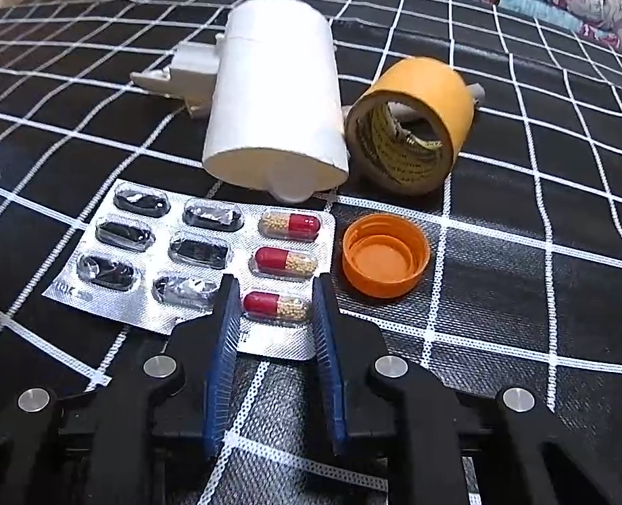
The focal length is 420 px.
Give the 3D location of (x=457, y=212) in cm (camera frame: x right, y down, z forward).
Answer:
(6.2, -1.6, 16.8)

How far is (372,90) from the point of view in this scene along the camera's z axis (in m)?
0.147

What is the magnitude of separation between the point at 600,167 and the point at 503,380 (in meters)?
0.153

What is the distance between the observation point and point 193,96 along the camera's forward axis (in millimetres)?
198

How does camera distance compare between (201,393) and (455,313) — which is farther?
(455,313)

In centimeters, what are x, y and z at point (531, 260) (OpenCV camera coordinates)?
(9.0, 0.6, 15.3)

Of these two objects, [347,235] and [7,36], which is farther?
[7,36]

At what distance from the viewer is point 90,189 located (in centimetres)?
16.6

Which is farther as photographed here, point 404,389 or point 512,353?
point 512,353

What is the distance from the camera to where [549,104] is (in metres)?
0.233

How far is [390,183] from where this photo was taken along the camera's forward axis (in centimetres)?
17.1

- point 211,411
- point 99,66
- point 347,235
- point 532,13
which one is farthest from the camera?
point 532,13

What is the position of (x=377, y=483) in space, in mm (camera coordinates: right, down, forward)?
(19, 66, 103)

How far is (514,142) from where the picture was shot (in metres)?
0.204

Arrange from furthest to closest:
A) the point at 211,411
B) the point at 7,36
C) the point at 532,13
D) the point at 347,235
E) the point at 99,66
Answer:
1. the point at 532,13
2. the point at 7,36
3. the point at 99,66
4. the point at 347,235
5. the point at 211,411

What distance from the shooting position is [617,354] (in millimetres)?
125

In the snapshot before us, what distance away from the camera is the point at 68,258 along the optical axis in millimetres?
143

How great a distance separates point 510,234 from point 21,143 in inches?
9.90

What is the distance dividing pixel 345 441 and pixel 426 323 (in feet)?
0.240

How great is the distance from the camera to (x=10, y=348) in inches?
4.59

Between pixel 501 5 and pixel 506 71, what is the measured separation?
128.6 centimetres

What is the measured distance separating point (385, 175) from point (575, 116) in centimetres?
16.6

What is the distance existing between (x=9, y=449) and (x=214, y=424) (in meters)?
0.040
